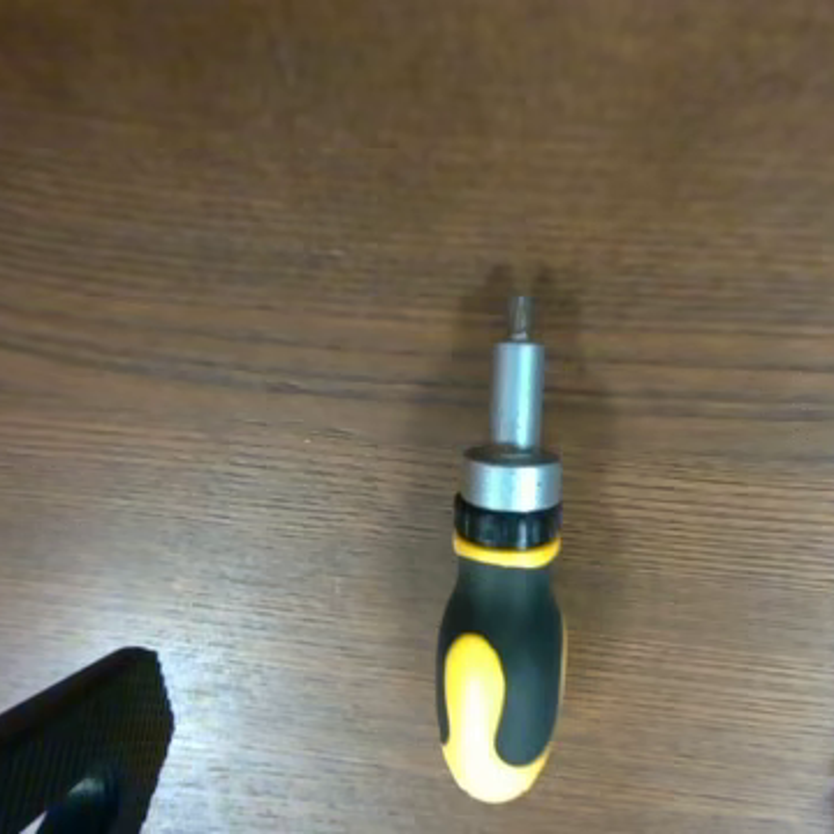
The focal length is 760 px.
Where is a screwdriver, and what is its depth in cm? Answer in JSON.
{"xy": [503, 633], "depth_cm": 16.3}
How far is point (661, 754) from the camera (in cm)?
20.4
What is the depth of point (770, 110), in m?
0.166
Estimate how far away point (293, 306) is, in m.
0.187
